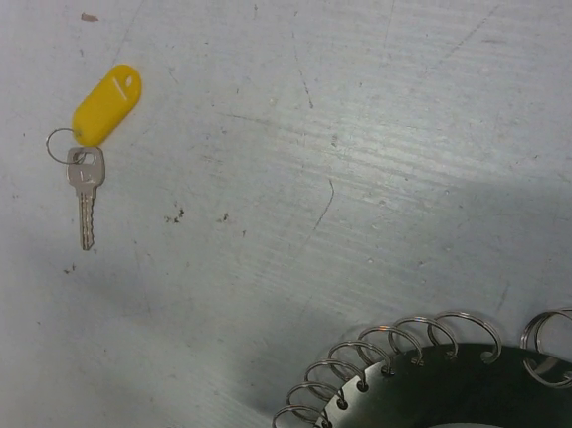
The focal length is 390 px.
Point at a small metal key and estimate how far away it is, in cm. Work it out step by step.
Pixel: (86, 176)
Edge pixels: (86, 147), (86, 249)
Size in the image = 249 - 147 = 102 px
Physical size: about 5.0 cm
Depth = focal length * physical size / size in the image = 390 * 5.0 / 102 = 19.1 cm
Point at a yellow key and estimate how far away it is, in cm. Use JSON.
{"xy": [112, 99], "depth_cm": 17.2}
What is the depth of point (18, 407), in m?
0.234
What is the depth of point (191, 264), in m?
0.167
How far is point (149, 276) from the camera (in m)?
0.178
